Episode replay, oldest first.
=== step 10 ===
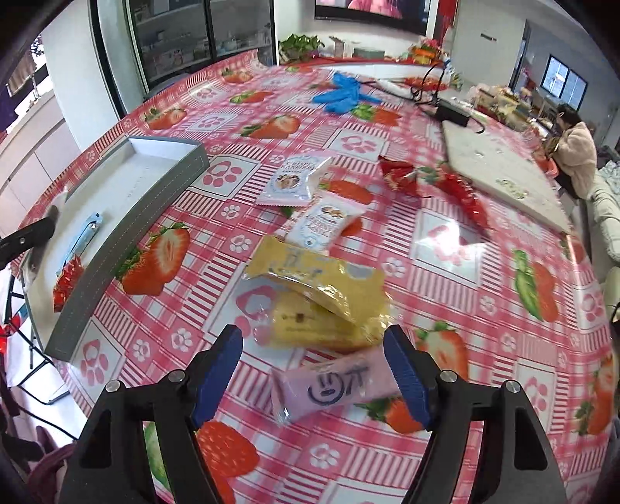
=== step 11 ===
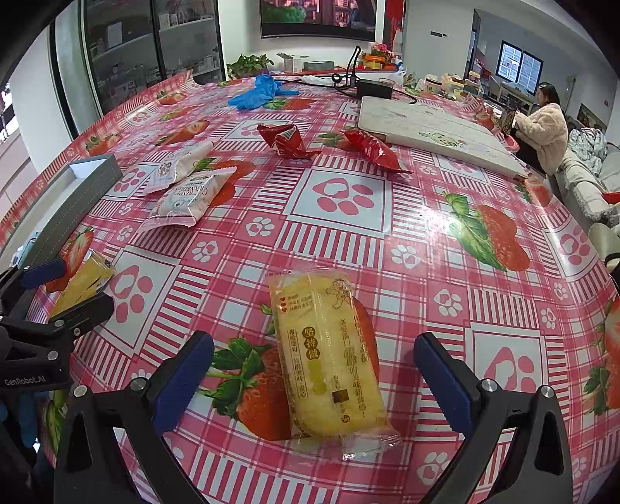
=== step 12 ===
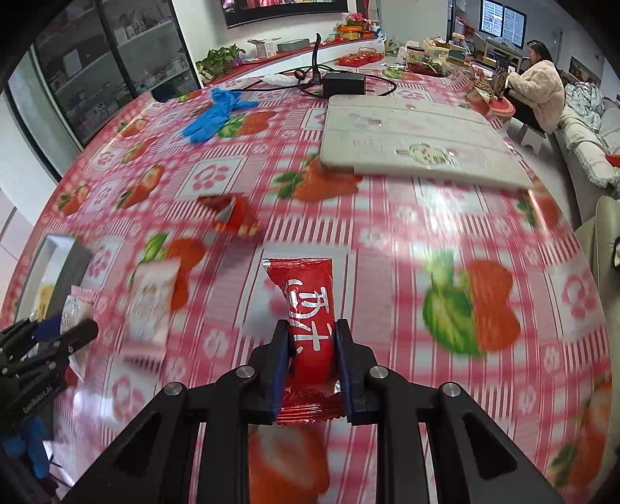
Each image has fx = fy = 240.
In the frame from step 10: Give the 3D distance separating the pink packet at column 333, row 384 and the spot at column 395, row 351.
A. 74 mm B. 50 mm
B. 50 mm

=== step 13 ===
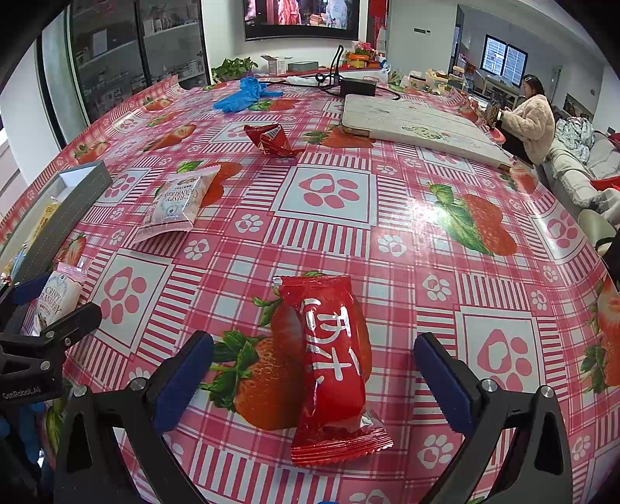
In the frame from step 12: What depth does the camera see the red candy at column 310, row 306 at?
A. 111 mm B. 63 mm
A. 111 mm

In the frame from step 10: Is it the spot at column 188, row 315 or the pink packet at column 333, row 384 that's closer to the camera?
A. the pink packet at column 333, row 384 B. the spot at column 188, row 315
A. the pink packet at column 333, row 384

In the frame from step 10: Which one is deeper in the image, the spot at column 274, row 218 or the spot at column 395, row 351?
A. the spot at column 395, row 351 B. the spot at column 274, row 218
B. the spot at column 274, row 218

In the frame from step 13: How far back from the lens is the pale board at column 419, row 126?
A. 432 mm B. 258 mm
B. 258 mm

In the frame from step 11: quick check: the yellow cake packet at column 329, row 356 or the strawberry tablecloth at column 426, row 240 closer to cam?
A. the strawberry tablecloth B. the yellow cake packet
B. the yellow cake packet

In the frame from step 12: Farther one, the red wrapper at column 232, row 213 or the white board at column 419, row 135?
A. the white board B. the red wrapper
A. the white board

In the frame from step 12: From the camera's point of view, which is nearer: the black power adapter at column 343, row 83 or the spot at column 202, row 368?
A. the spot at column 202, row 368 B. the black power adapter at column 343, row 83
A. the spot at column 202, row 368

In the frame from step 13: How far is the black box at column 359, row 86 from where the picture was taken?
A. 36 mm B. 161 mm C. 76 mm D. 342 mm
D. 342 mm

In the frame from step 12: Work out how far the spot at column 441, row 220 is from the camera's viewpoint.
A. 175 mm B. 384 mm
A. 175 mm

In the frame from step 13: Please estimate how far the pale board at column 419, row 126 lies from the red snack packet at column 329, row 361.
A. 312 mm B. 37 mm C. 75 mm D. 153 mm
A. 312 mm

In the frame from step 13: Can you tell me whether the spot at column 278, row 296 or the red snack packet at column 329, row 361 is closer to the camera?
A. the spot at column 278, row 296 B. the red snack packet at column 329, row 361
B. the red snack packet at column 329, row 361

